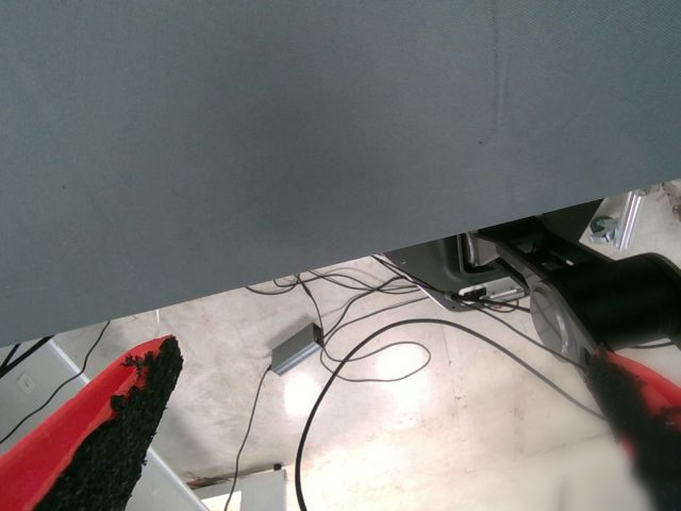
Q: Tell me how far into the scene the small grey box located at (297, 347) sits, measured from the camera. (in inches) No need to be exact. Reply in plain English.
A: Somewhere near 59 inches.
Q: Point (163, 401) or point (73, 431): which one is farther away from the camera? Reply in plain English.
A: point (163, 401)
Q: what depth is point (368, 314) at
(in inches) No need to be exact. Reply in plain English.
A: I'd estimate 60 inches.
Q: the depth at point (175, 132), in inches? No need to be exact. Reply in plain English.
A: I'd estimate 9 inches.
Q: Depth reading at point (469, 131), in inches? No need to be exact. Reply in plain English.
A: Roughly 10 inches from the viewpoint.
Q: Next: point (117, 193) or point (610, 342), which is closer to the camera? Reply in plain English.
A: That would be point (117, 193).
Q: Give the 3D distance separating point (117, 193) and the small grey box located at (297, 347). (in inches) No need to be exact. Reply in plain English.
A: That's roughly 51 inches.
